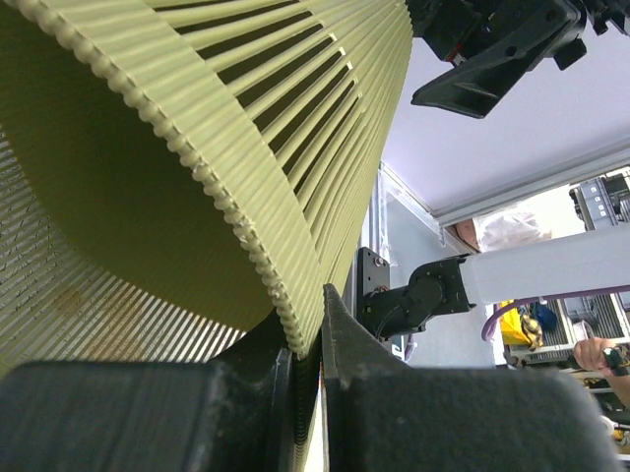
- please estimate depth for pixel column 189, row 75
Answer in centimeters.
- Looks like 7.1 centimeters.
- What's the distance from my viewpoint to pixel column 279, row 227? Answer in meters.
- Close to 0.086 meters.
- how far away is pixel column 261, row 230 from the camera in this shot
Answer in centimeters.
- Around 7.9 centimeters.
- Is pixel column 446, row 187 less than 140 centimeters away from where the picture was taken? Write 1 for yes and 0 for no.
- 1
